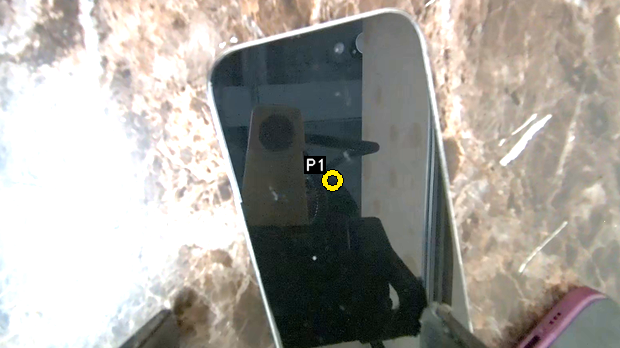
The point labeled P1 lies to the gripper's right.
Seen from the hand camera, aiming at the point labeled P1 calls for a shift up.
